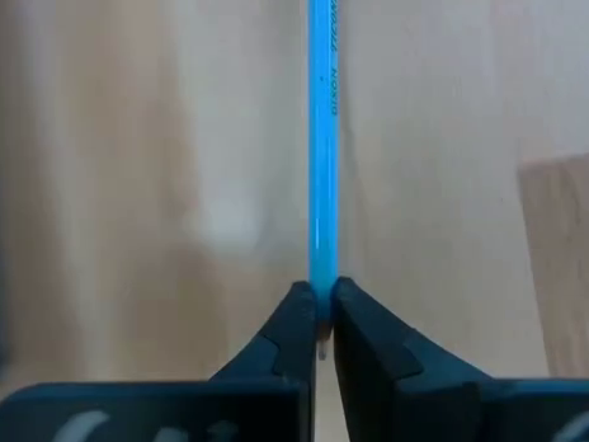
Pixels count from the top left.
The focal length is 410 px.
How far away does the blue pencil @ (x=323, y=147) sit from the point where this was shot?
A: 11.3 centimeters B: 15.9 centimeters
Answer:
A
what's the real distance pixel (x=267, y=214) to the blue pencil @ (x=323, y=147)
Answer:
2.5 centimeters
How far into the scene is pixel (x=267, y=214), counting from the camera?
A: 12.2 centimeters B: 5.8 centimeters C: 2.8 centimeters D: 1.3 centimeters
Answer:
A
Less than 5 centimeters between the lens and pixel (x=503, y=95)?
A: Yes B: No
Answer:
B
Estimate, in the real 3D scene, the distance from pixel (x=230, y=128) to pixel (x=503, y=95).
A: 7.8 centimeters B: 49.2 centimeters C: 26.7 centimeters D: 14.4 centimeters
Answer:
A
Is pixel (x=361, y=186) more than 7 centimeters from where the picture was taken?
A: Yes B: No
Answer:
A
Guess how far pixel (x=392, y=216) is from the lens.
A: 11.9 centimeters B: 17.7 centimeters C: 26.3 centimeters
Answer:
A
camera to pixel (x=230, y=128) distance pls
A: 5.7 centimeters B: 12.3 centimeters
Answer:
B
